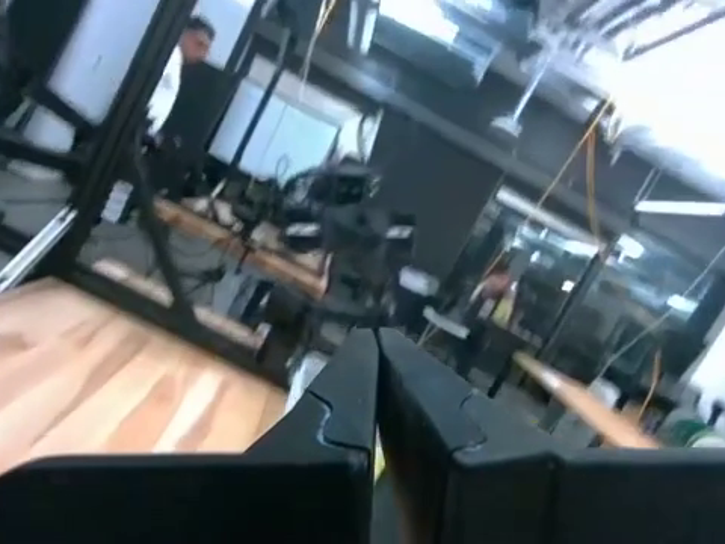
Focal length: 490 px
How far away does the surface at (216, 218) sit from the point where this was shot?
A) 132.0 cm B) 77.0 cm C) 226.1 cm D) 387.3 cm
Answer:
C
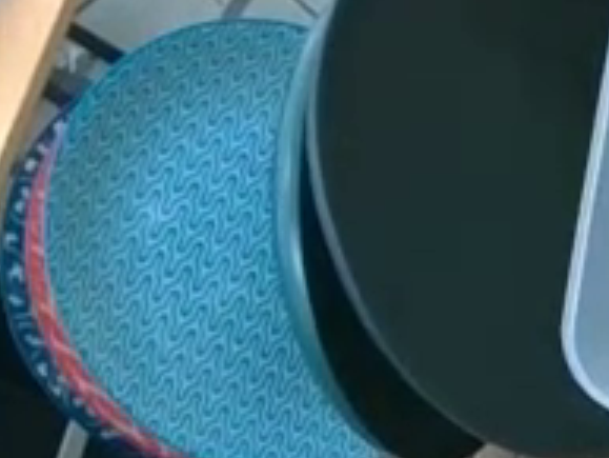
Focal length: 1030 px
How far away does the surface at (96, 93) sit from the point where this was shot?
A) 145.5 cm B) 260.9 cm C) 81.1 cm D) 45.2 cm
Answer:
D
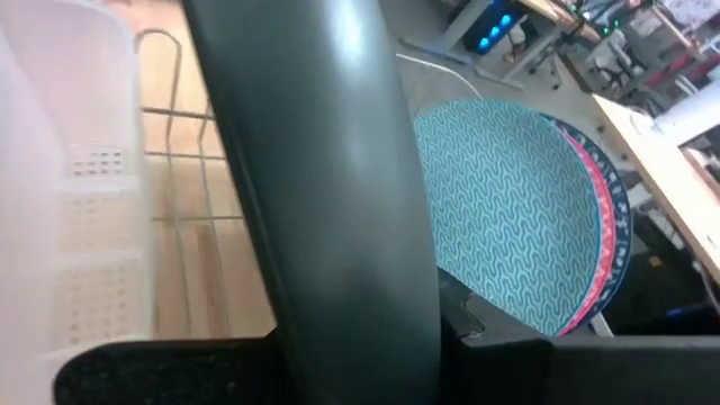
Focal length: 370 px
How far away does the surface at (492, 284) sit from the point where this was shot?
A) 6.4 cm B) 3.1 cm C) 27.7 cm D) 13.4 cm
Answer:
C
